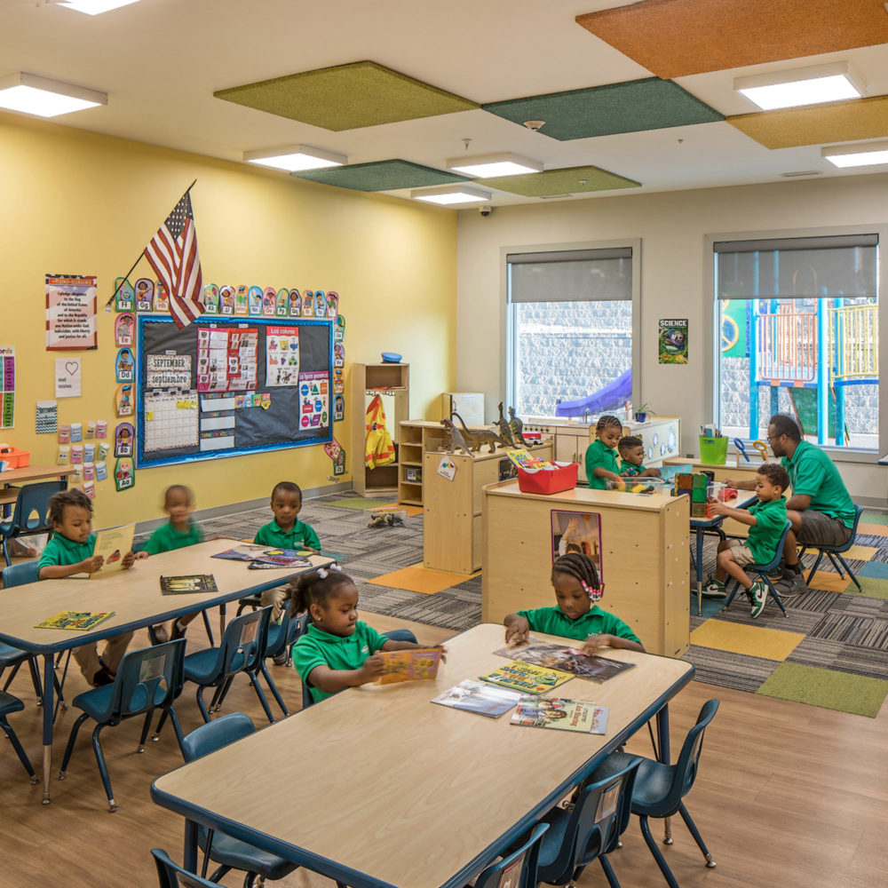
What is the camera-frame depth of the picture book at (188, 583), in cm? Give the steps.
Opposite edges: (159, 585), (216, 583)
Real span across the line of sight ≈ 25.1 cm
Span in the image = √((216 − 159)² + (585 − 583)²) = 57 px
Focal length ≈ 890 px
Distance from the camera = focal length × real span ÷ span in the image = 890 × 25.1 ÷ 57 = 391.9 cm
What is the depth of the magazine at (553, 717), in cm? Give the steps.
Opposite edges: (514, 709), (607, 720)
Real span across the line of sight ≈ 26.1 cm
Span in the image = √((607 − 514)² + (720 − 709)²) = 94 px
Distance from the camera = focal length × real span ÷ span in the image = 890 × 26.1 ÷ 94 = 247.1 cm
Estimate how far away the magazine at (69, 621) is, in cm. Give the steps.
Opposite edges: (34, 626), (114, 612)
Real span across the line of sight ≈ 31.3 cm
Span in the image = √((114 − 34)² + (626 − 612)²) = 81 px
Distance from the camera = focal length × real span ÷ span in the image = 890 × 31.3 ÷ 81 = 343.9 cm
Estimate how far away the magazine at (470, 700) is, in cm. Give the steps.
Opposite edges: (432, 702), (520, 694)
Real span across the line of sight ≈ 26.0 cm
Span in the image = √((520 − 432)² + (702 − 694)²) = 88 px
Distance from the camera = focal length × real span ÷ span in the image = 890 × 26.0 ÷ 88 = 263.0 cm
